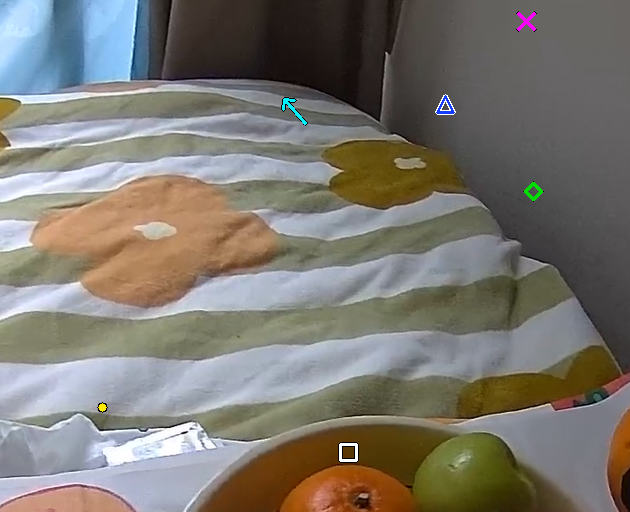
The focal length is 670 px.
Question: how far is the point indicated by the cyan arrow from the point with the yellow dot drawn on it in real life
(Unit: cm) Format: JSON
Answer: {"value_cm": 81.9}

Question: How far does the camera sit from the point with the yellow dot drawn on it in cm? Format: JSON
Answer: {"value_cm": 54.6}

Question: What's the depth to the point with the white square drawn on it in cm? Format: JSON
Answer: {"value_cm": 28.2}

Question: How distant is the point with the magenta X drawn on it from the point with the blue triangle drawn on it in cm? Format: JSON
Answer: {"value_cm": 27.8}

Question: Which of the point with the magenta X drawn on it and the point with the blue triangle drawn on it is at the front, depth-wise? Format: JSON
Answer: {"value": "point with the magenta X drawn on it"}

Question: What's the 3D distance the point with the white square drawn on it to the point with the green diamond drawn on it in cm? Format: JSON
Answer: {"value_cm": 90.4}

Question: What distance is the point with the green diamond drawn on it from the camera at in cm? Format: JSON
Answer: {"value_cm": 108.9}

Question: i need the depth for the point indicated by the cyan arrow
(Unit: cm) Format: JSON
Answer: {"value_cm": 123.4}

